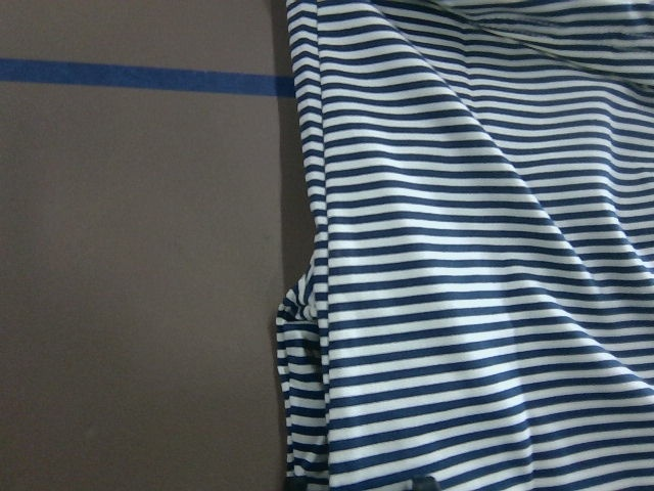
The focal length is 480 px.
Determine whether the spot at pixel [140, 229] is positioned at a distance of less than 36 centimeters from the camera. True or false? True.
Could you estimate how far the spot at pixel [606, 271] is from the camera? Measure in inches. 8.1
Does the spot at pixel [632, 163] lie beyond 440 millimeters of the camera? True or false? False.
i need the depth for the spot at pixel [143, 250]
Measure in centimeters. 18.0
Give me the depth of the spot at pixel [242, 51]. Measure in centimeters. 20.6
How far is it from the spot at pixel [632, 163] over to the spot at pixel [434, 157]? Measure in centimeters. 10.3
